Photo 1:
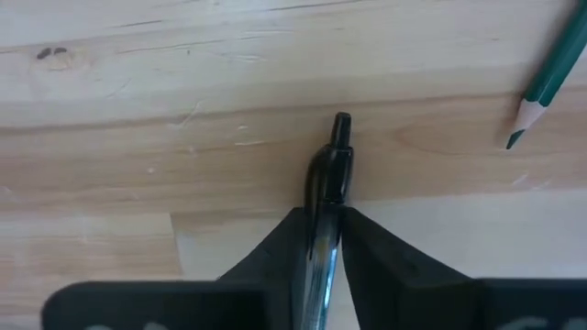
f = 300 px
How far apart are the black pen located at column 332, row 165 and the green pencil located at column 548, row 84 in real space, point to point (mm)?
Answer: 72 mm
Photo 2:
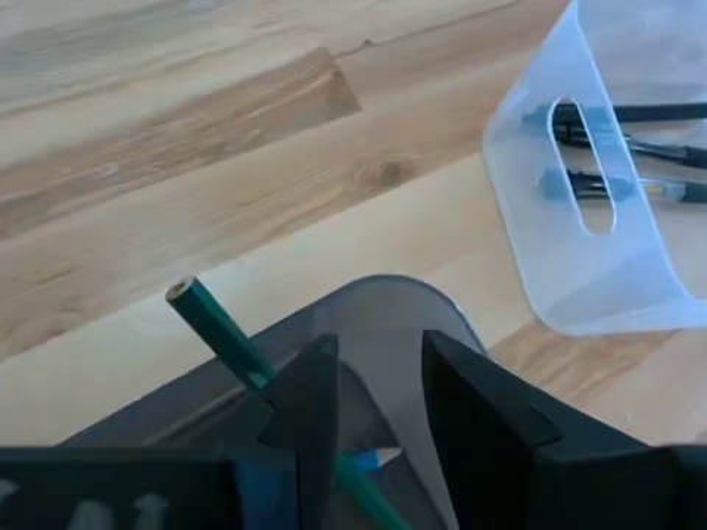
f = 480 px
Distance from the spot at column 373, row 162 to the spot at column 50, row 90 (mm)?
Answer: 147 mm
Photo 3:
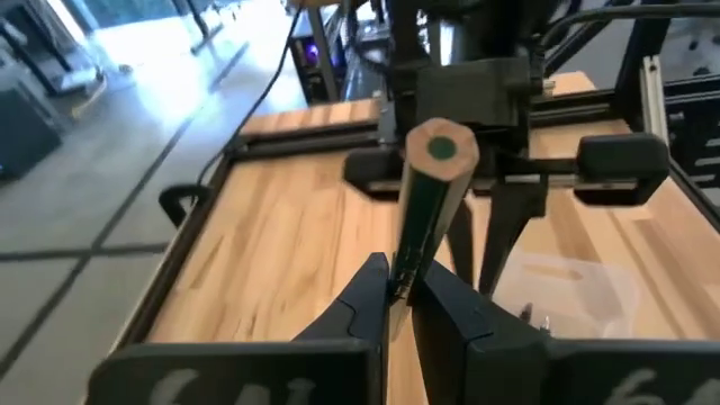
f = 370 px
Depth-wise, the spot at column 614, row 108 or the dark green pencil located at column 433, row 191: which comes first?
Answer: the dark green pencil located at column 433, row 191
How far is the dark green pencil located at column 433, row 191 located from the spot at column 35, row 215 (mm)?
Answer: 3061 mm
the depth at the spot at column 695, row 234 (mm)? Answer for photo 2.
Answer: 283 mm
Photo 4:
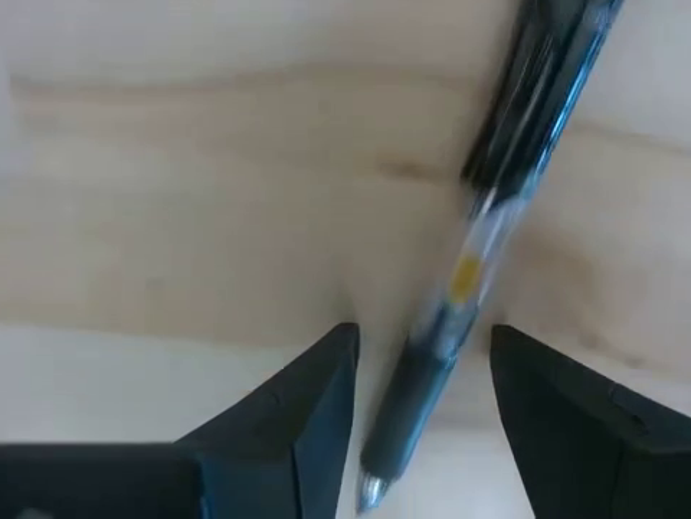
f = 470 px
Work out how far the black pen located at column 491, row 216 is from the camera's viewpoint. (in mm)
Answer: 86 mm
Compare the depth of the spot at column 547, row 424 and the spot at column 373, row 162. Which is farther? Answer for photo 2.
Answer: the spot at column 373, row 162
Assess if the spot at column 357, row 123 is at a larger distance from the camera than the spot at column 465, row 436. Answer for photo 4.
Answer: no
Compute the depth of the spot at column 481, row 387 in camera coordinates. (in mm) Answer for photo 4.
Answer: 104 mm
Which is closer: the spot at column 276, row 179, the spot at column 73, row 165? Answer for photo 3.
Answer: the spot at column 276, row 179
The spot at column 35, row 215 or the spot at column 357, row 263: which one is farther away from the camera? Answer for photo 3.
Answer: the spot at column 35, row 215
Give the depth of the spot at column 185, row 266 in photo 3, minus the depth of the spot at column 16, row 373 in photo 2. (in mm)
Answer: 390 mm
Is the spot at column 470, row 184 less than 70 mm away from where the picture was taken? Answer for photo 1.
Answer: no
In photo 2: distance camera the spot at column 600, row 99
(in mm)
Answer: 176 mm
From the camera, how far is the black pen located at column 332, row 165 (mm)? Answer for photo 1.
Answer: 98 mm
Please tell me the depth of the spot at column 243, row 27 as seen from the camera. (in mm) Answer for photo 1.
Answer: 91 mm
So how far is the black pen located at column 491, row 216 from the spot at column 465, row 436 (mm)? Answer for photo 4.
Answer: 57 mm
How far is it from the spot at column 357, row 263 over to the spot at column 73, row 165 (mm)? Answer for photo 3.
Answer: 3083 mm
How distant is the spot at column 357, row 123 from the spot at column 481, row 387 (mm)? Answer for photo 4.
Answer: 65 mm
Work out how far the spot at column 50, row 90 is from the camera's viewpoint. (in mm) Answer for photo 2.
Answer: 200 mm
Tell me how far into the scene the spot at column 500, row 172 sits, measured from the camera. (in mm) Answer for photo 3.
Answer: 225 mm
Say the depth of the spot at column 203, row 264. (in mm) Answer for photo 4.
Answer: 94 mm
